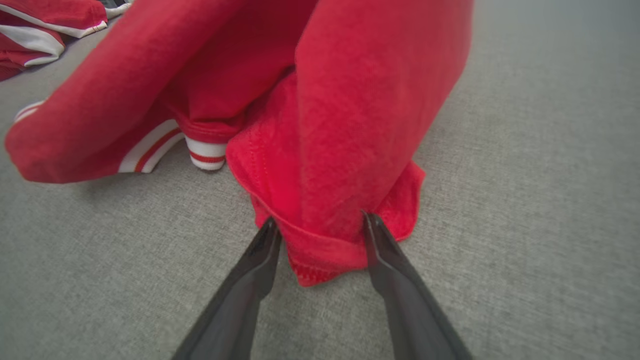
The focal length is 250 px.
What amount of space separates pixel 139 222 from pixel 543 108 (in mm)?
242

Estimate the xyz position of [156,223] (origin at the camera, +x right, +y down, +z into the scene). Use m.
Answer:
(-0.090, 0.013, 0.136)

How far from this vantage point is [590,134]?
0.123 m

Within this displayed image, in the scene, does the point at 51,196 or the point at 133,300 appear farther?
the point at 51,196

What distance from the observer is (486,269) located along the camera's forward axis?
95mm

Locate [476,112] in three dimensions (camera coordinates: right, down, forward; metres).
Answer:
(0.092, -0.052, 0.143)

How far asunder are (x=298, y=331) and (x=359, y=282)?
30 millimetres

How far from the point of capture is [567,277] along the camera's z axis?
3.47 inches

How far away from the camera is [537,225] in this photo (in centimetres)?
10.0

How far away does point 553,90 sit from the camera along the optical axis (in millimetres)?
148

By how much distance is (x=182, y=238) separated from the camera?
12.8cm

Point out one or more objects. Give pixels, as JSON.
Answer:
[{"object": "small striped cuff", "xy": [206, 155]}]

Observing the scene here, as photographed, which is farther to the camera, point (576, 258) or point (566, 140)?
point (566, 140)

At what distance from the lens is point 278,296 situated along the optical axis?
10.4 centimetres

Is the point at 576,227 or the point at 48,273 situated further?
the point at 48,273

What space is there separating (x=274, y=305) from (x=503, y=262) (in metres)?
0.093

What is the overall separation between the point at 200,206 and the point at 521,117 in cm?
18.7

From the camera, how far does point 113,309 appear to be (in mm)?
115
